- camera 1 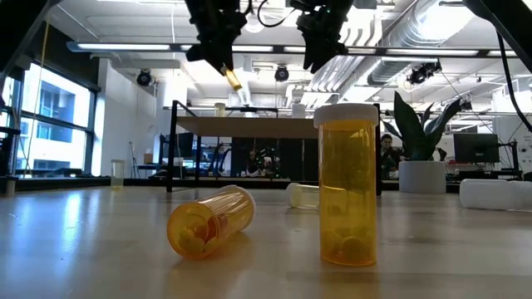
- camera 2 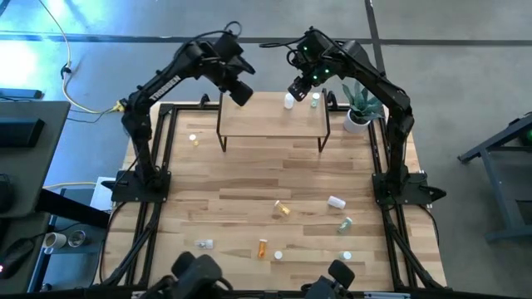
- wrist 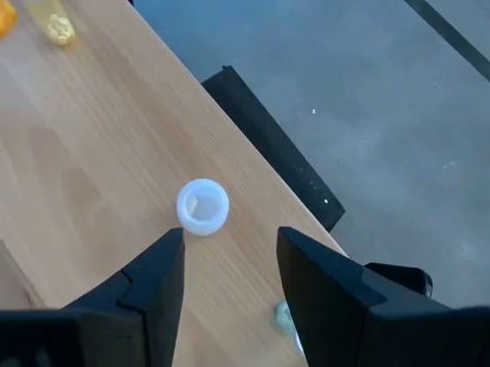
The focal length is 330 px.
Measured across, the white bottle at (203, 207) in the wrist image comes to three centimetres.
